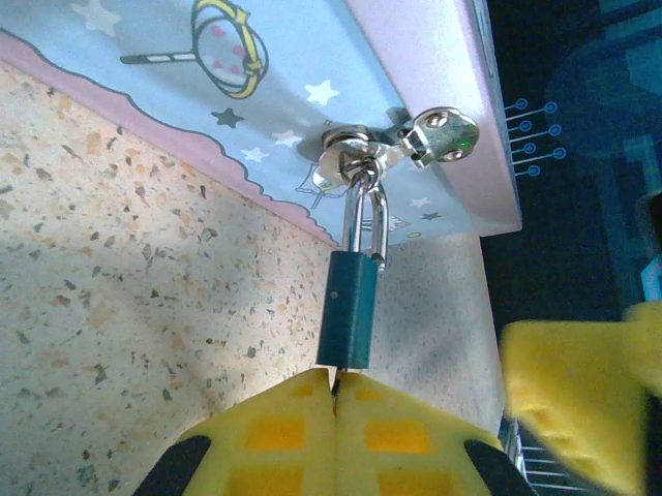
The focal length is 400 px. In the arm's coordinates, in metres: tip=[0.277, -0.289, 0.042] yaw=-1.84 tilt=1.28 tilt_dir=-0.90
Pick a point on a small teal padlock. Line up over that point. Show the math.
Small teal padlock: pixel (349, 310)
Spot straight below the gripper: (228, 397)
Gap right in the image: about -0.012 m (measured in the arm's xy plane; from this camera angle, the point appears right of the landing spot)
Gap up in the image: about 0.015 m
Image right, in the arm's axes = (cos(yaw), sin(yaw)) = (cos(-1.84), sin(-1.84)) = (-0.266, -0.964)
Image up, in the arm's axes = (-sin(yaw), cos(yaw)) = (0.964, -0.266)
Move = gap right * image right + gap up * image up = -0.012 * (-0.266, -0.964) + 0.015 * (0.964, -0.266) = (0.018, 0.008) m
Goal = tip + move = (0.277, -0.289) + (0.018, 0.008) = (0.295, -0.281) m
Length of the move = sqrt(0.018^2 + 0.008^2) = 0.01970 m
Lined up already (within 0.02 m)? 0.01970 < 0.02, so yes
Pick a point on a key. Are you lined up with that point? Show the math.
Key: pixel (334, 388)
Spot straight below the gripper: (228, 397)
Gap right in the image: about -0.010 m (measured in the arm's xy plane; from this camera angle, the point appears right of the landing spot)
Gap up in the image: about 0.000 m
Image right, in the arm's axes = (cos(yaw), sin(yaw)) = (cos(-1.84), sin(-1.84)) = (-0.266, -0.964)
Image up, in the arm's axes = (-sin(yaw), cos(yaw)) = (0.964, -0.266)
Move = gap right * image right + gap up * image up = -0.010 * (-0.266, -0.964) + 0.000 * (0.964, -0.266) = (0.003, 0.010) m
Goal = tip + move = (0.277, -0.289) + (0.003, 0.010) = (0.280, -0.279) m
Length of the move = sqrt(0.003^2 + 0.010^2) = 0.010 m
Lined up (within 0.02 m)? 0.010 < 0.02, so yes
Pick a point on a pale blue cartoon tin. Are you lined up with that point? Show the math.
Pale blue cartoon tin: pixel (207, 83)
Spot straight below the gripper: (228, 397)
Gap right in the image: about -0.050 m
Gap up in the image: about 0.052 m
Image right, in the arm's axes = (cos(yaw), sin(yaw)) = (cos(-1.84), sin(-1.84)) = (-0.266, -0.964)
Image up, in the arm's axes = (-sin(yaw), cos(yaw)) = (0.964, -0.266)
Move = gap right * image right + gap up * image up = -0.050 * (-0.266, -0.964) + 0.052 * (0.964, -0.266) = (0.063, 0.034) m
Goal = tip + move = (0.277, -0.289) + (0.063, 0.034) = (0.340, -0.255) m
Length of the move = sqrt(0.063^2 + 0.034^2) = 0.072 m
Lined up (within 0.02 m)? 0.072 >= 0.02, so no
